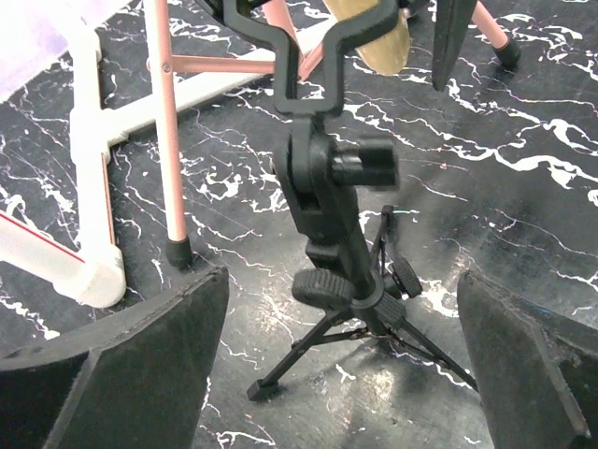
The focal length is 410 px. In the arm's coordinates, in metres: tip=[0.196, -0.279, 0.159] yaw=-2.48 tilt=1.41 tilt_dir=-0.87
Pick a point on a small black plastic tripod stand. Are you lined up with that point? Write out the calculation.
Small black plastic tripod stand: at (350, 287)
Where the gripper would land if it went straight down: (341, 276)
Offset right in the image ≈ 0.004 m
Offset up in the image ≈ -0.007 m
Image right, in the arm's axes = (cos(yaw), sin(yaw)) = (cos(-2.48), sin(-2.48)) = (-0.789, -0.614)
Image up, in the arm's axes = (-sin(yaw), cos(yaw)) = (0.614, -0.789)
Move = offset right × image right + offset up × image up = 0.004 × (-0.789, -0.614) + (-0.007) × (0.614, -0.789) = (-0.007, 0.003) m
New position = tip + move = (0.196, -0.279) + (-0.007, 0.003) = (0.189, -0.276) m
Length of the move = √((-0.007)² + 0.003²) = 0.008 m
Lined up (within 0.02 m)? 0.008 < 0.02, so yes
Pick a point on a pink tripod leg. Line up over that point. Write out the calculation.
Pink tripod leg: at (505, 46)
Where the gripper would land if it went straight down: (341, 276)
Offset right in the image ≈ 0.123 m
Offset up in the image ≈ 0.264 m
Image right, in the arm's axes = (cos(yaw), sin(yaw)) = (cos(-2.48), sin(-2.48)) = (-0.789, -0.614)
Image up, in the arm's axes = (-sin(yaw), cos(yaw)) = (0.614, -0.789)
Move = offset right × image right + offset up × image up = 0.123 × (-0.789, -0.614) + 0.264 × (0.614, -0.789) = (0.065, -0.284) m
New position = tip + move = (0.196, -0.279) + (0.065, -0.284) = (0.261, -0.563) m
Length of the move = √(0.065² + (-0.284)²) = 0.291 m
Lined up already (within 0.02 m)? 0.291 ≥ 0.02, so no
